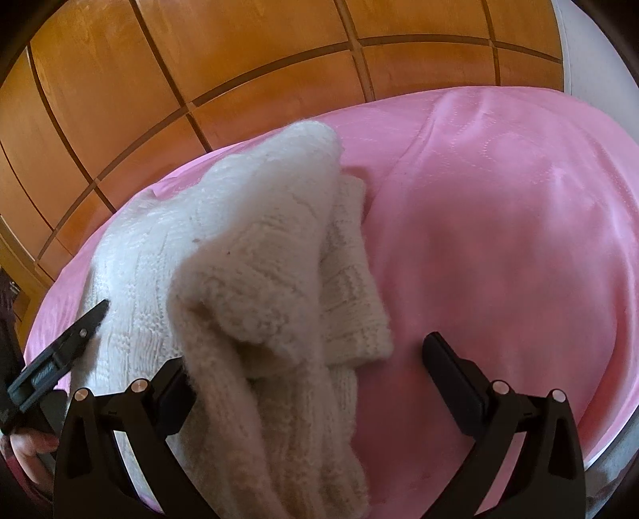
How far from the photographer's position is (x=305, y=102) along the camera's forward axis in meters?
0.483

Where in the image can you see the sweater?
[247,239]

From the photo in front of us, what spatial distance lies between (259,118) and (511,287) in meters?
0.591

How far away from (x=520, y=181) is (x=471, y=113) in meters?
0.215

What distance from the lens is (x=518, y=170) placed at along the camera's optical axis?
180mm

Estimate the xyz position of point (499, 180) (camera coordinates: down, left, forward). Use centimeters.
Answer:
(-8.9, -17.8, 18.1)

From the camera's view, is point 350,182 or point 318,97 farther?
point 318,97

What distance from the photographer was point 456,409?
0.243 feet

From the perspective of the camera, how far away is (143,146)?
467 millimetres

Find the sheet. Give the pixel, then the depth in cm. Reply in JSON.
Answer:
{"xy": [499, 239], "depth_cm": 14.5}

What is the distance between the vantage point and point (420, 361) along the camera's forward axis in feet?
0.388

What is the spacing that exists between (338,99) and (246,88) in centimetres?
21.7

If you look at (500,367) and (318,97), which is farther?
(318,97)

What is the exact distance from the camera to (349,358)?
0.111 metres

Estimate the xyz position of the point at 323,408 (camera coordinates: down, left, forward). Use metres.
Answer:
(0.056, -0.003, 0.091)

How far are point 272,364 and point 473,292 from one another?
123mm

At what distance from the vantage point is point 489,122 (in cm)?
25.8

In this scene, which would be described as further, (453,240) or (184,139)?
(184,139)

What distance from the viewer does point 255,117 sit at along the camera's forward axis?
19.36 inches
